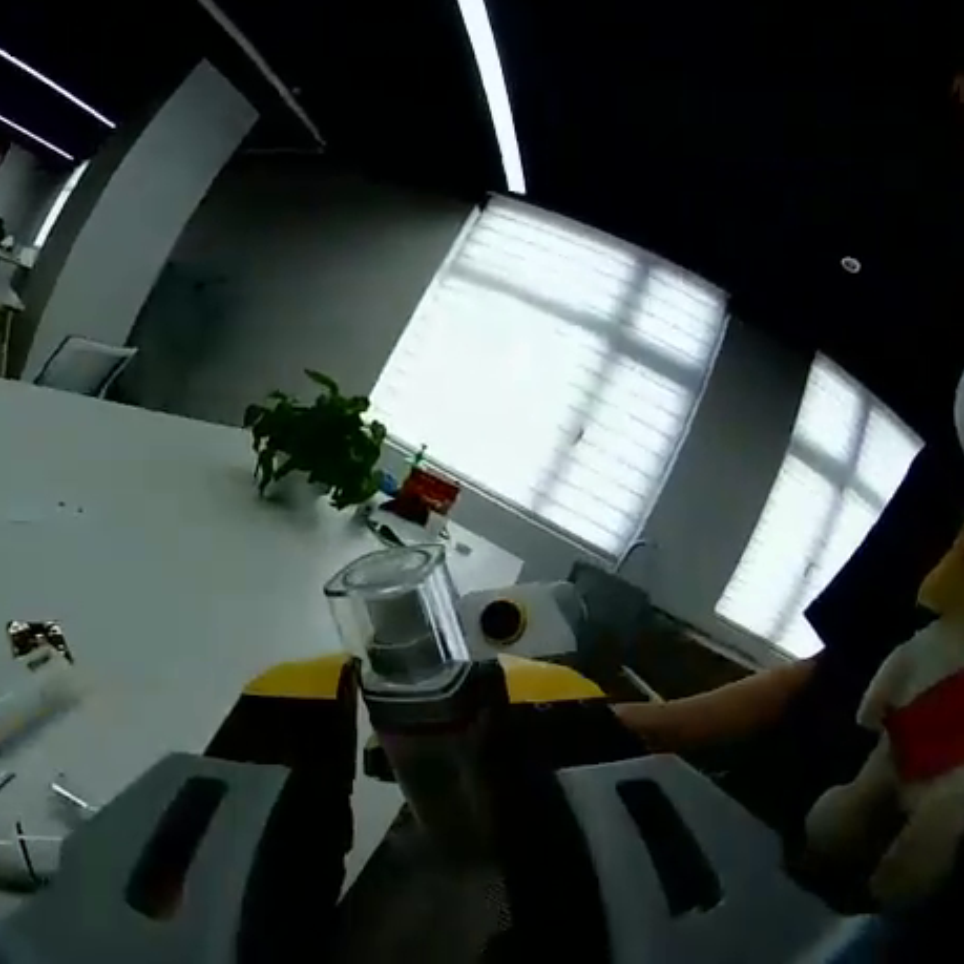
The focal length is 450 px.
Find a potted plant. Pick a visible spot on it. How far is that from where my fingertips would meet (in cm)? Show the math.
Where the fingertips would meet: at (415, 630), depth ≈ 12.4 cm
Potted plant: at (322, 444), depth ≈ 103.1 cm
Forward = object depth − fingertip depth = 103.1 − 12.4 = 90.7 cm
Right of the fingertips ≈ -23.7 cm
Down from the fingertips ≈ -8.4 cm
Total distance = √(forward² + right² + down²) = √(90.7² + (-23.7)² + (-8.4)²) = 94.1 cm
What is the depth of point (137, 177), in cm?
188.2
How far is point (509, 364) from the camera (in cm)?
255.7
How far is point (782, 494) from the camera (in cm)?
200.9
